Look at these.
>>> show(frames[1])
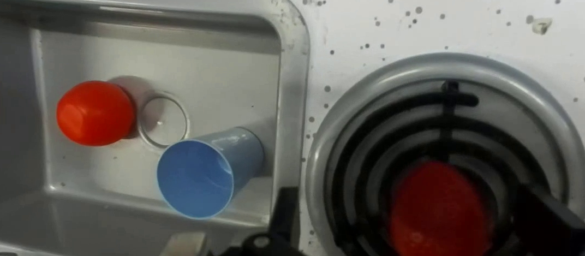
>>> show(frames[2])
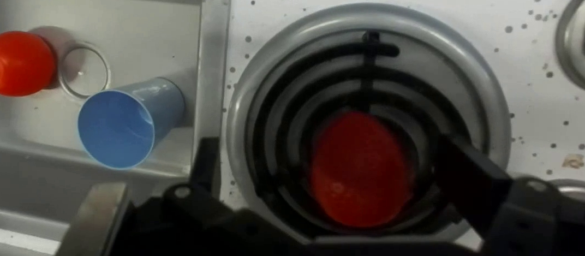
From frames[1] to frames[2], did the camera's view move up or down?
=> down
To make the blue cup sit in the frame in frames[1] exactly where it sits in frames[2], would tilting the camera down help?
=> yes
